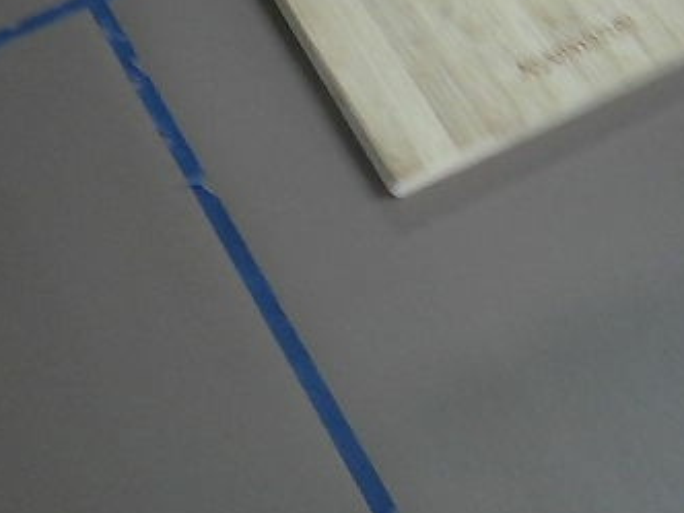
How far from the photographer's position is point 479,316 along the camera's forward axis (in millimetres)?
438

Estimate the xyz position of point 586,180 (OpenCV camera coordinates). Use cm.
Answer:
(12.0, -3.7, 46.5)

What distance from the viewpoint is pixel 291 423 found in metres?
0.420

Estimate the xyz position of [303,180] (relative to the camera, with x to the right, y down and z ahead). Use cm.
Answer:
(-1.9, -3.8, 46.6)

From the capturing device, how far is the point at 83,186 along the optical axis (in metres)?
0.466

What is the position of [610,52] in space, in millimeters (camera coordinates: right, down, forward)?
(136, -103, 475)

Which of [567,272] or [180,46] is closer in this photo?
[567,272]

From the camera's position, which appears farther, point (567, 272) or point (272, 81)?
point (272, 81)

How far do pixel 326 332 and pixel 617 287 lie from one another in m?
0.137

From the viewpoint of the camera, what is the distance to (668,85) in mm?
485

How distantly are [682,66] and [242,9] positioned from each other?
0.234 metres

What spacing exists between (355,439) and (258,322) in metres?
0.069

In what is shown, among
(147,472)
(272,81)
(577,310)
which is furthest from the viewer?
(272,81)

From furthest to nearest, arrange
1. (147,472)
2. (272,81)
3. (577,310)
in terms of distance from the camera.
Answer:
(272,81), (577,310), (147,472)

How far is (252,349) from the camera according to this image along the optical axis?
433 mm

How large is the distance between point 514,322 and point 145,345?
0.168 meters

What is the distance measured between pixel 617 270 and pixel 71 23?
0.308 m

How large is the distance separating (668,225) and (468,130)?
0.347 feet

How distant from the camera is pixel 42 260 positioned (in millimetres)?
451

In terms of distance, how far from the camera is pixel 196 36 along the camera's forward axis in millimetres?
500

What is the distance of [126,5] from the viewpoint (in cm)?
50.8

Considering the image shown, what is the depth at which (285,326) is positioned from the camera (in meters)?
0.437
